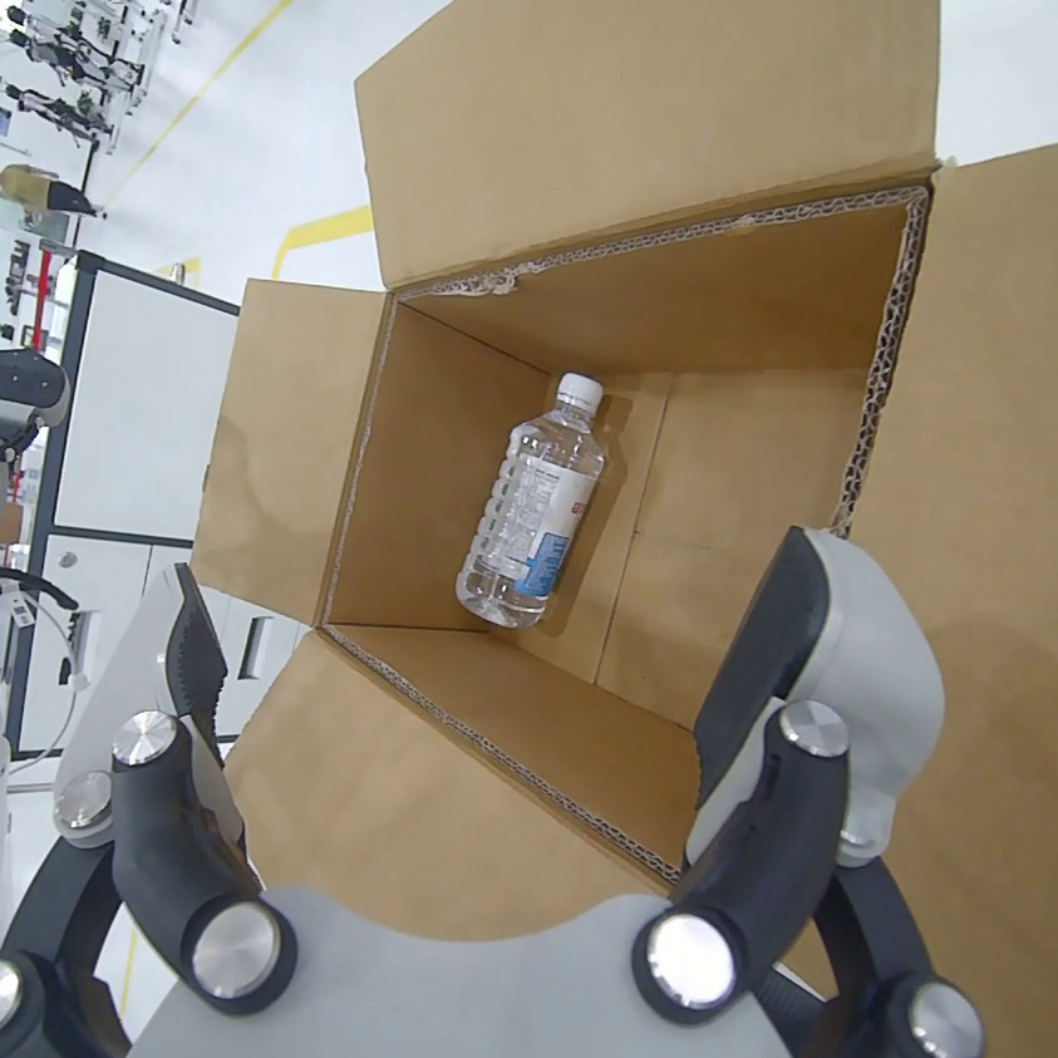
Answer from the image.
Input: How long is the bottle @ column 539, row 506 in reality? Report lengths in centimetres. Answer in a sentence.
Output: That's around 18.4 centimeters.
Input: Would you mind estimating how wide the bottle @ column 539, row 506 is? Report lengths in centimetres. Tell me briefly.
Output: The bottle @ column 539, row 506: about 6.7 centimeters.
